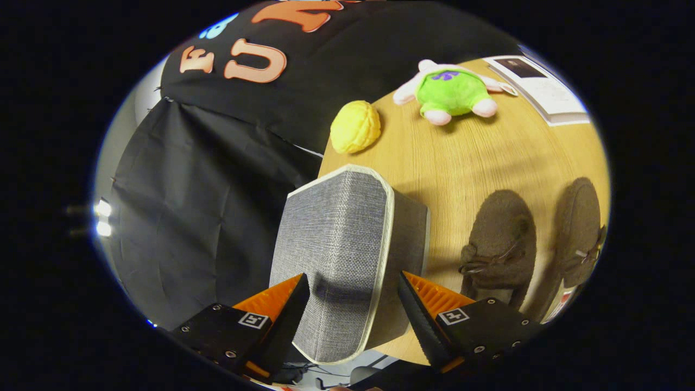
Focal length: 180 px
Camera distance of the point at (318, 130)? [cm] Roughly is fine.
~88 cm
What's the camera's distance to the yellow knobbly ball at pixel (355, 126)? [cm] Roughly is fine.
~40 cm
I want the one farther from the camera, the wooden table at pixel (461, 157) or the grey woven storage box at pixel (336, 255).
the wooden table
I need to know which is nearer the camera, the point at (253, 124) or the point at (447, 284).
the point at (447, 284)
Any idea how far the yellow knobbly ball at pixel (355, 126) is from the point at (452, 229)? [cm] Roughly is fine.
~34 cm
